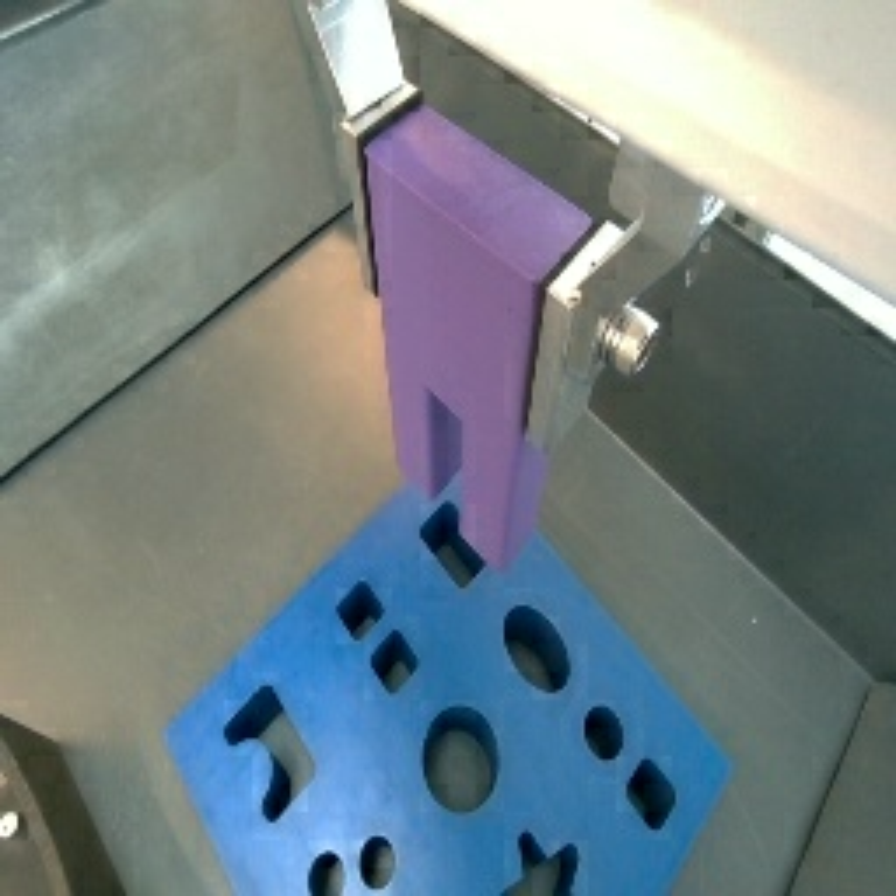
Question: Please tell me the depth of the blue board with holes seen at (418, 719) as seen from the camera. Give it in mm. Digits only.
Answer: 313

